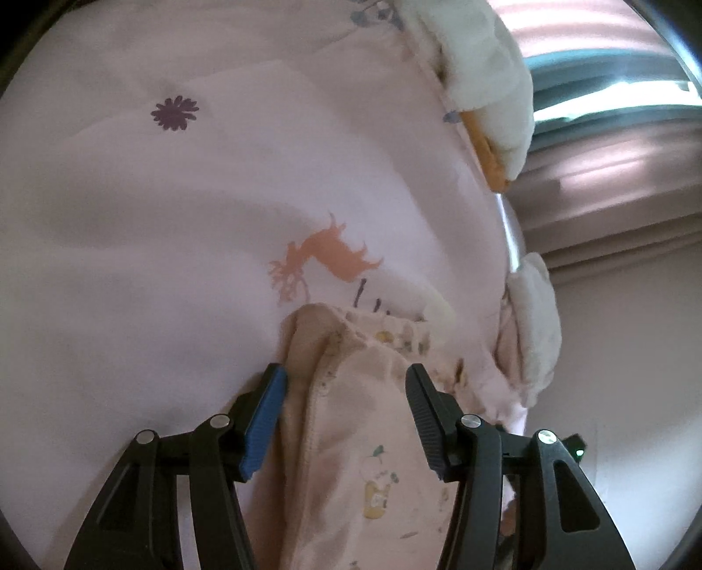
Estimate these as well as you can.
Let me know whether the surface at (x=247, y=123) is farther from the camera than 300 mm.
Answer: Nope.
How far is the pink bedsheet at (x=176, y=219) from me, looking through this camera, in mm?
Answer: The camera is 83 mm from the pink bedsheet at (x=176, y=219).
How far is the pink bedsheet at (x=176, y=219) from the small pale-pink garment at (x=351, y=439), in mm?
Answer: The distance is about 123 mm.
In terms of distance to the camera, which is greater: the small pale-pink garment at (x=351, y=439) or the surface at (x=123, y=261)?
Answer: The small pale-pink garment at (x=351, y=439) sits farther back.
How far into the scene is the surface at (x=312, y=436), counting from the camera, in mm?
Answer: The camera is 107 mm from the surface at (x=312, y=436).
Give me the depth of the surface at (x=130, y=355). (Unit: mm)
Answer: About 63 mm.
Say the depth of the surface at (x=441, y=294). (Unit: mm)
Answer: 265 mm.
I want to know how far the surface at (x=123, y=261) is from the surface at (x=441, y=294). (Unit: mm)
Answer: Best guess: 260 mm.
